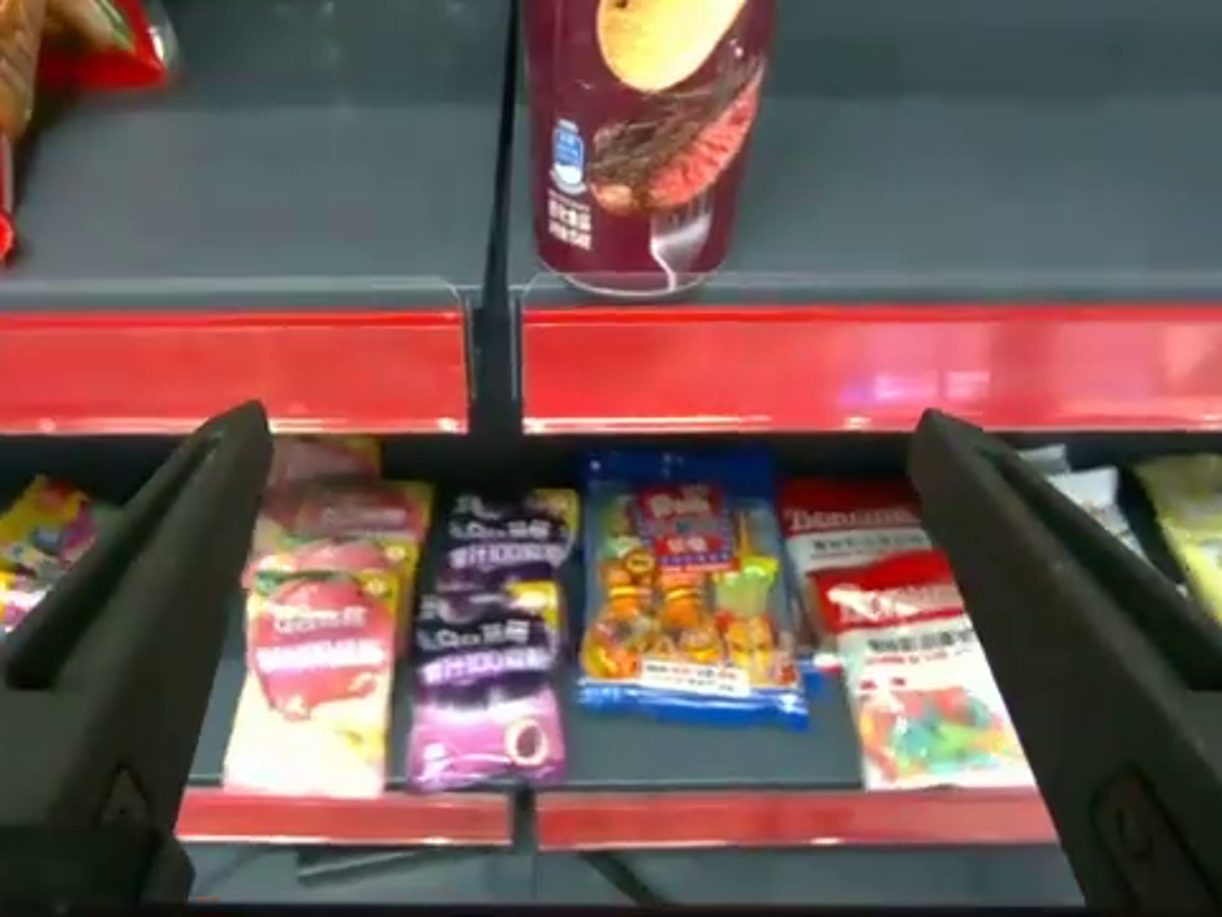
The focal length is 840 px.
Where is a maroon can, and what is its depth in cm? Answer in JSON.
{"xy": [645, 64], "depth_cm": 20.3}
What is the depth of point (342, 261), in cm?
26.3
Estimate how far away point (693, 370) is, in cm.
25.1
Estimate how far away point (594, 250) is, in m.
0.240
